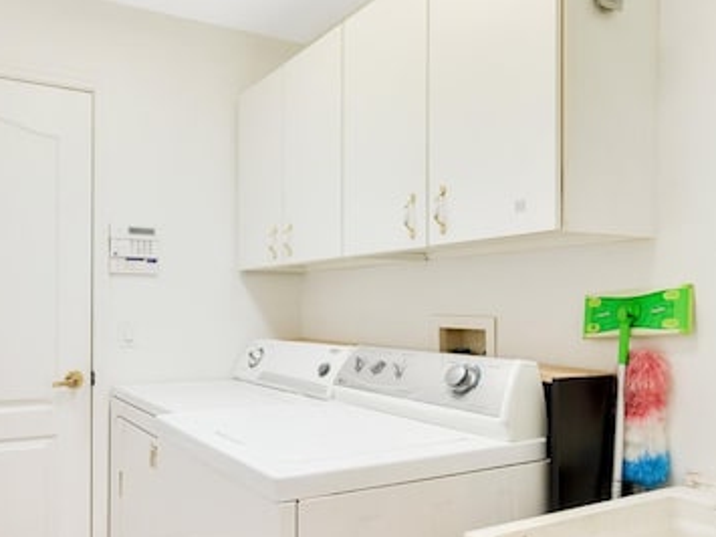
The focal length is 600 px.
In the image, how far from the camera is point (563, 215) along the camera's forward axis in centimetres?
139

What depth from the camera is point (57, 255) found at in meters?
2.13

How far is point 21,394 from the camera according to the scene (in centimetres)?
202

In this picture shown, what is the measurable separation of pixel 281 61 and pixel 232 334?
127cm

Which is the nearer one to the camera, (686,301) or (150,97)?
(686,301)

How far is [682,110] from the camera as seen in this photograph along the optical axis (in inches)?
61.3

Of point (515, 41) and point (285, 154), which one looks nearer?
point (515, 41)

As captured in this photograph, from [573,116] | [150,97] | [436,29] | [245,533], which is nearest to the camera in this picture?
[245,533]

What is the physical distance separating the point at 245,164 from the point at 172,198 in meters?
0.35

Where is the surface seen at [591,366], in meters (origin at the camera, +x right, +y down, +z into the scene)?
(0.58, 0.26, 1.67)

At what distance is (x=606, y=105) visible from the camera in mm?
1480

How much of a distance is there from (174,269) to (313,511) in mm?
1549

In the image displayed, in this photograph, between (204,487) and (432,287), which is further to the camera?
(432,287)

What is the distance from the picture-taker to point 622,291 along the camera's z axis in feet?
5.32

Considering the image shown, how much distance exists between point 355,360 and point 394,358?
0.17 metres

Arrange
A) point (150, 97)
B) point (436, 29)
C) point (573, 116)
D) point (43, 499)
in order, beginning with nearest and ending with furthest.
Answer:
point (573, 116) < point (436, 29) < point (43, 499) < point (150, 97)

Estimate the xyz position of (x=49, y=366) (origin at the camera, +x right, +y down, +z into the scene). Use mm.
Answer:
(-1163, 369, 2089)

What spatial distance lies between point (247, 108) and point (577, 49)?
58.6 inches

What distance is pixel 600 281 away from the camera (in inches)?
65.8

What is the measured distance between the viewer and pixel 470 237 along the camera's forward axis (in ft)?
5.14

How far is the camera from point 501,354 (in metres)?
1.89

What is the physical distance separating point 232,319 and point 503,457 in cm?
147

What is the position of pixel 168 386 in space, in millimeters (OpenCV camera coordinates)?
(-734, 457, 2217)
